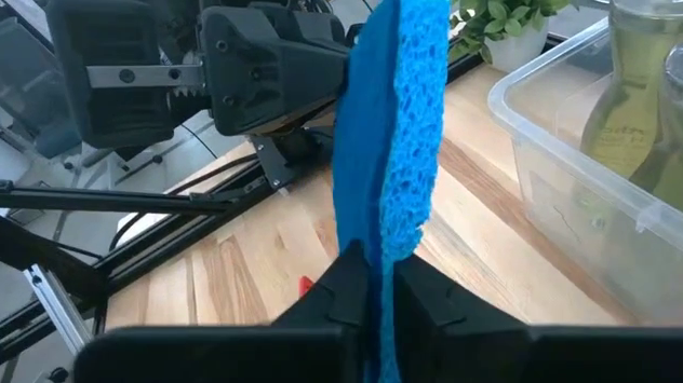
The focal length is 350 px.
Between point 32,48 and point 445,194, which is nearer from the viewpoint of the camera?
point 445,194

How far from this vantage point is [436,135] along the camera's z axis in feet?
0.29

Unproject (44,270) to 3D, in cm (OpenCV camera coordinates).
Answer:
(-38.6, 10.3, 45.3)

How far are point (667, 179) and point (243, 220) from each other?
468mm

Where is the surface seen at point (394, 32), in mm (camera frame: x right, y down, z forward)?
(13, -38, 83)

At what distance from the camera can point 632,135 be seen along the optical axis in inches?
8.33

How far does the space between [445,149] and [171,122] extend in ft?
1.14

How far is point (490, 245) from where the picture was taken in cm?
35.1

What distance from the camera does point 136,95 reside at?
0.589ft

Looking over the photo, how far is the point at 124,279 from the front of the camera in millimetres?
523

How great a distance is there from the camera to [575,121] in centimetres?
28.4

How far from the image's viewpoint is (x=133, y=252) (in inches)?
21.38

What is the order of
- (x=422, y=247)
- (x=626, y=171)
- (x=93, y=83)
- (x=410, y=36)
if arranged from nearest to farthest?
(x=410, y=36) < (x=93, y=83) < (x=626, y=171) < (x=422, y=247)

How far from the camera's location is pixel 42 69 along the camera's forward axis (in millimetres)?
2461

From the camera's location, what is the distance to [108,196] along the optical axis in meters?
0.44

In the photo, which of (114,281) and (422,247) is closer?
(422,247)

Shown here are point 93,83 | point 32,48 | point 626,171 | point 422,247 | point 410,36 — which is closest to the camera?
point 410,36

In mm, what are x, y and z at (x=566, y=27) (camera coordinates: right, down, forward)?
(292, -213, 448)

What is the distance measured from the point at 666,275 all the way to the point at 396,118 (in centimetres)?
22.1

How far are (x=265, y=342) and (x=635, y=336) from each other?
0.04 metres

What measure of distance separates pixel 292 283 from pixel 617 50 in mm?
366

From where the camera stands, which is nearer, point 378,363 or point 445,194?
point 378,363

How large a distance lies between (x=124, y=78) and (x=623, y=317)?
375 mm
